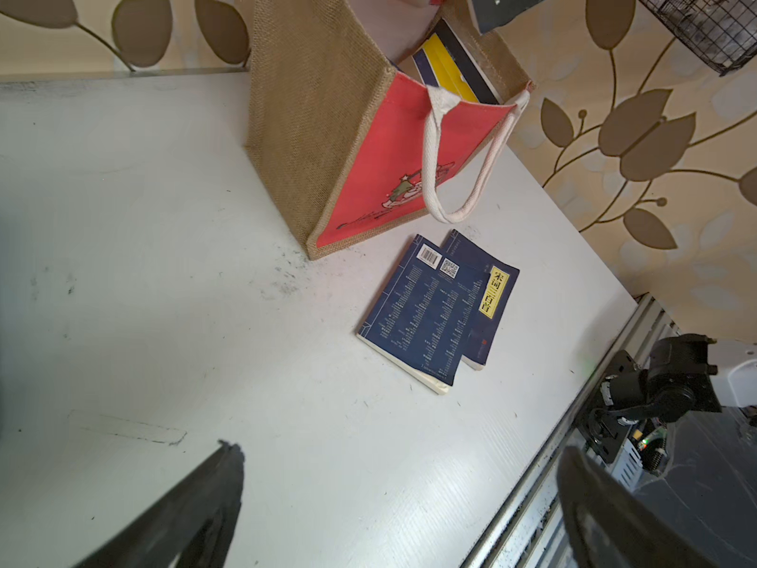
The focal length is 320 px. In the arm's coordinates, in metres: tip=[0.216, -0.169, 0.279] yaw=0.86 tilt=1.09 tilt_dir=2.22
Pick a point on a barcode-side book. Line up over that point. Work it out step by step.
Barcode-side book: pixel (420, 310)
Spot straight below the gripper: (296, 489)
Gap right in the image ≈ 0.124 m
Gap up in the image ≈ 0.191 m
Image right, in the arm's axes = (cos(yaw), sin(yaw)) = (cos(0.86), sin(0.86)) = (0.652, 0.758)
Image up, in the arm's axes = (-sin(yaw), cos(yaw)) = (-0.758, 0.652)
Move = gap right * image right + gap up * image up = 0.124 * (0.652, 0.758) + 0.191 * (-0.758, 0.652) = (-0.064, 0.219) m
Target = tip + move = (0.216, -0.169) + (-0.064, 0.219) = (0.152, 0.050) m
Distance to move = sqrt((-0.064)^2 + 0.219^2) = 0.228 m
Lined up already (within 0.02 m)? 0.228 >= 0.02, so no
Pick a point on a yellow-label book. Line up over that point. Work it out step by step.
Yellow-label book: pixel (493, 295)
Spot straight below the gripper: (296, 489)
Gap right in the image ≈ 0.248 m
Gap up in the image ≈ 0.240 m
Image right, in the arm's axes = (cos(yaw), sin(yaw)) = (cos(0.86), sin(0.86)) = (0.652, 0.758)
Image up, in the arm's axes = (-sin(yaw), cos(yaw)) = (-0.758, 0.652)
Move = gap right * image right + gap up * image up = 0.248 * (0.652, 0.758) + 0.240 * (-0.758, 0.652) = (-0.020, 0.344) m
Target = tip + move = (0.216, -0.169) + (-0.020, 0.344) = (0.196, 0.175) m
Distance to move = sqrt((-0.020)^2 + 0.344^2) = 0.345 m
Lined up already (within 0.02 m)? 0.345 >= 0.02, so no
